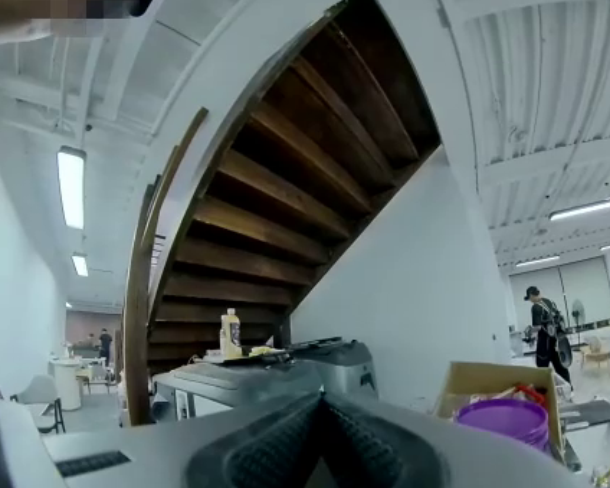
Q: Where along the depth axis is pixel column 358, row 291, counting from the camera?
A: About 1.71 m.
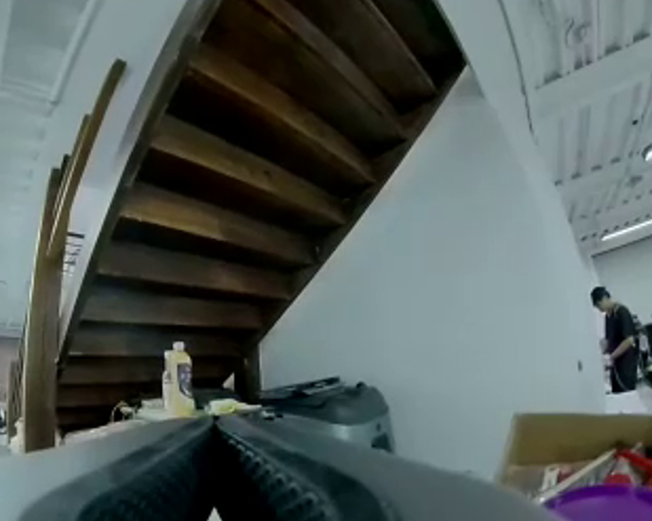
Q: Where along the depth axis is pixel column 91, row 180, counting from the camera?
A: About 1.38 m.
